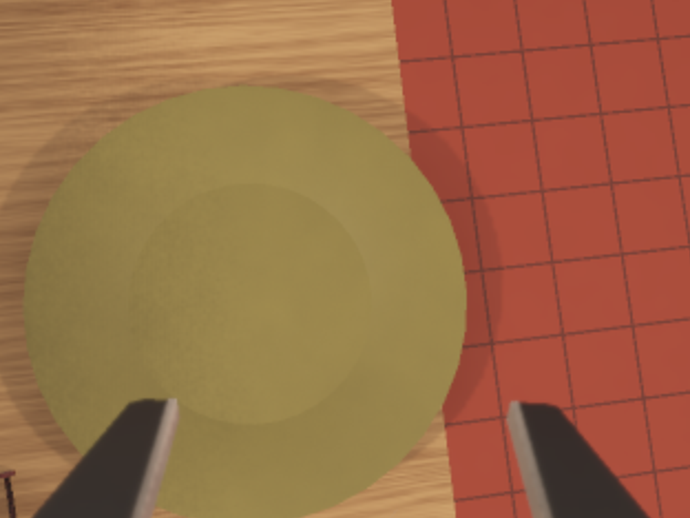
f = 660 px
<question>quick check: the surface at (x=662, y=69) or the bolt at (x=9, y=496) closer to cam?</question>
<answer>the bolt at (x=9, y=496)</answer>
<question>depth of the plate at (x=248, y=299)
[metres]</question>
<answer>0.298 m</answer>
<question>What's the range from the camera to the surface at (x=49, y=399)? [metres]</question>
<answer>0.274 m</answer>
<question>camera to the surface at (x=284, y=246) distance pls
[metres]</question>
<answer>0.303 m</answer>
<question>The surface at (x=649, y=485): less than 0.46 m from camera? Yes or no?</question>
<answer>yes</answer>
<question>At what distance from the camera does the surface at (x=520, y=395) appear? [metres]</question>
<answer>0.306 m</answer>
